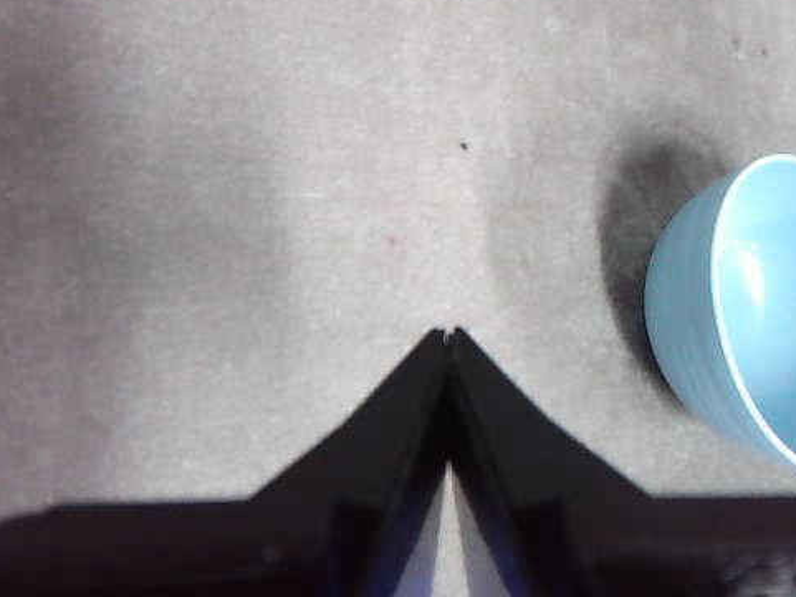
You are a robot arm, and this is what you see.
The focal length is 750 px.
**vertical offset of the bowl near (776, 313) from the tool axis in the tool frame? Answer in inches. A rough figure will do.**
down: 4in

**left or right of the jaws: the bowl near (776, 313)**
right

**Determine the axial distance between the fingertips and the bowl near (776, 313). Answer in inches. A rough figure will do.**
8in

